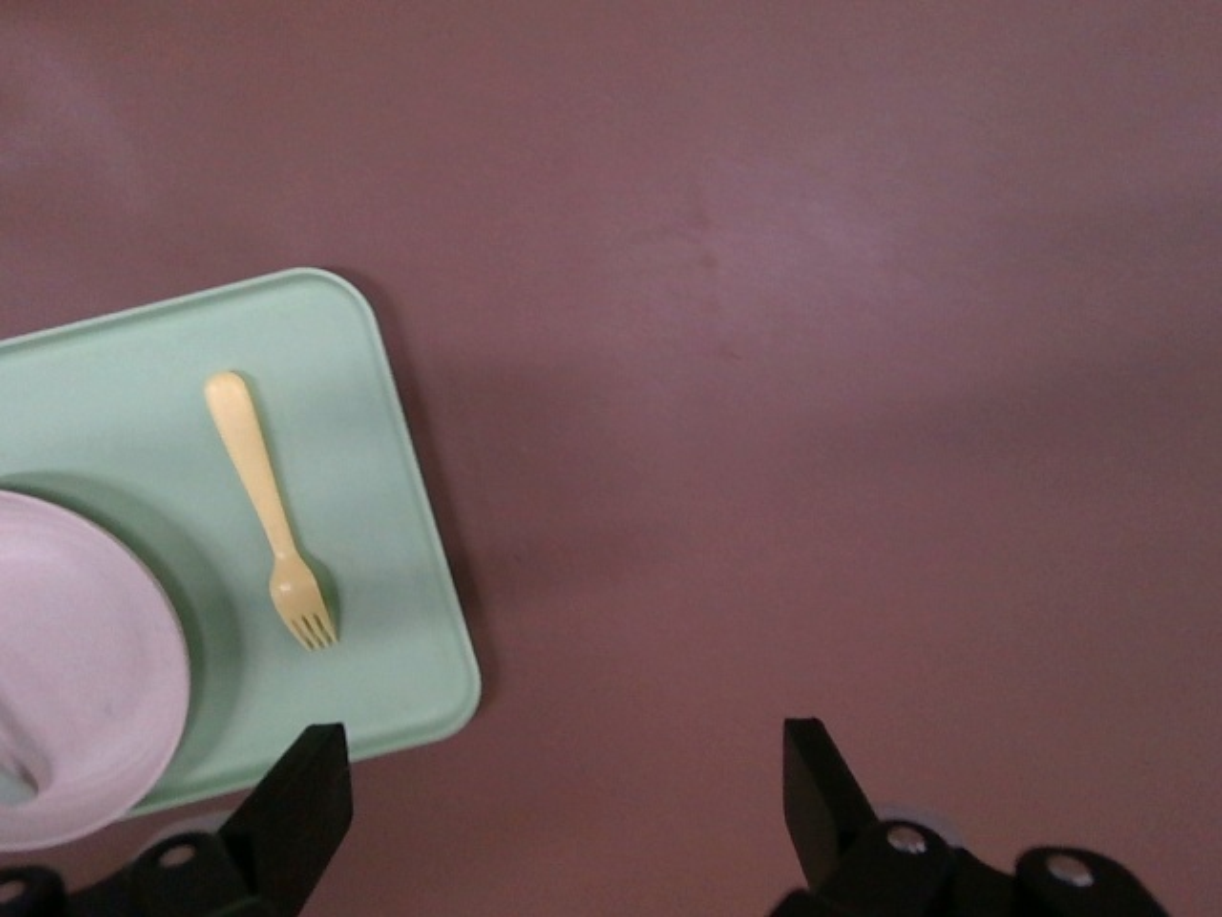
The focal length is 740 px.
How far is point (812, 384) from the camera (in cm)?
40.6
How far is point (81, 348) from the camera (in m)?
0.379
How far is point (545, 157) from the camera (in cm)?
37.9
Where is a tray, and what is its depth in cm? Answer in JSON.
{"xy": [384, 480], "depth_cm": 39.9}
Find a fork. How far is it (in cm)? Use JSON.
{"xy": [270, 505], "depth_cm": 39.5}
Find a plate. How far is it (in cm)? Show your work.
Position in the image: (77, 669)
Endpoints: (95, 526), (95, 831)
Size in pixels = 831 - 526 = 305 px
Real size ~ 16.9 cm
Depth = focal length * real size / size in pixels = 740 * 16.9 / 305 = 41.0 cm
